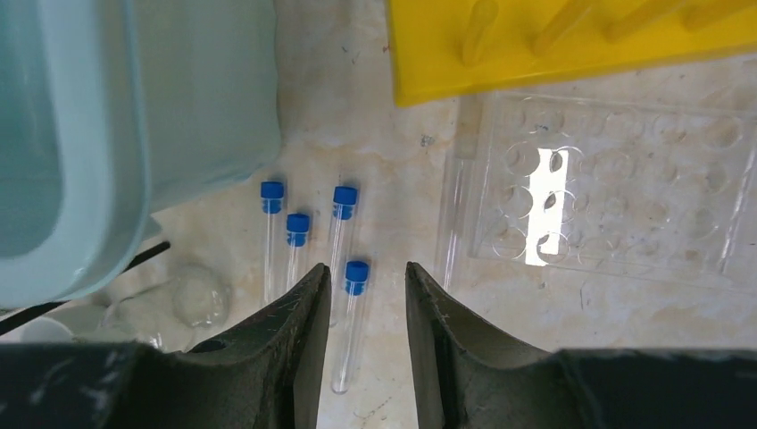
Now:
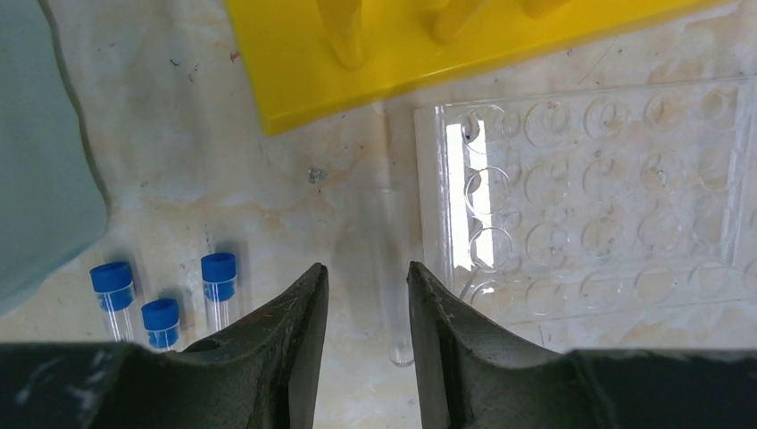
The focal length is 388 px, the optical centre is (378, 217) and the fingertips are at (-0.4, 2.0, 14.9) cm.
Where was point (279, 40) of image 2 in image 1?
[421, 41]
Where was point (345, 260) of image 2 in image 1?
[435, 207]
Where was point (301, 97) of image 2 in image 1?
[429, 82]
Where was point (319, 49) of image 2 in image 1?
[448, 50]
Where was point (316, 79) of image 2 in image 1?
[441, 71]
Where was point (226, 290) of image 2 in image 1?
[346, 213]
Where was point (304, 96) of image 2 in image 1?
[432, 81]
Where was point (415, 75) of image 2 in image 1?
[513, 75]
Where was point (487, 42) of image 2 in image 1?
[571, 58]
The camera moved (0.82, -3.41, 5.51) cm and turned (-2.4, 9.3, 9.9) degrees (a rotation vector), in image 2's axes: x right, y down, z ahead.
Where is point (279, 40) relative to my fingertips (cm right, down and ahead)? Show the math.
In image 1: (421, 41)
Lens distortion: small
Without the rotation = (421, 41) rotated by (2.4, -9.3, -9.9) degrees = (325, 21)
Shift in x = 325 - 279 = 46 px
Pixels from centre = 325 - 378 = -53 px
Depth = (focal length × move right - pixels from centre × move ahead) / shift = (388 × 0.82 - (-53) × 5.51) / 46 = (318.16 - (-292.03)) / 46 = 610.19 / 46 = 13.3 cm
Right of the camera = (x - centre x) × depth / focal length = (279 - 378) × 13.3 / 388 = -3.4 cm
Down from the camera = (y - centre y) × depth / focal length = (40 - 217) × 13.3 / 388 = -6.1 cm
From the fingertips = (right, down, depth) - fingertips = (-3.4, -6.1, 13.3) - (-0.4, 2.0, 14.9) = (-3.0, -8.1, -1.6) cm
Between the fingers? no
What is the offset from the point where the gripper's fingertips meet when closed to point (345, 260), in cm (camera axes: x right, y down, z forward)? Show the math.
In image 1: (435, 207)
Lens distortion: small
Without the rotation = (435, 207) rotated by (2.4, -9.3, -9.9) degrees = (368, 187)
Shift in y = 187 - 260 = -73 px
Pixels from centre = 187 - 217 = -30 px
Depth = (focal length × move down - pixels from centre × move ahead) / shift = (388 × (-3.41) - (-30) × 5.51) / (-73) = (-1323.08 - (-165.3)) / (-73) = -1157.78 / (-73) = 15.9 cm
Right of the camera = (x - centre x) × depth / focal length = (345 - 378) × 15.9 / 388 = -1.4 cm
Down from the camera = (y - centre y) × depth / focal length = (260 - 217) × 15.9 / 388 = 1.8 cm
From the fingertips = (right, down, depth) - fingertips = (-1.4, 1.8, 15.9) - (-0.4, 2.0, 14.9) = (-1.0, -0.2, 1.0) cm
Between the fingers? maybe
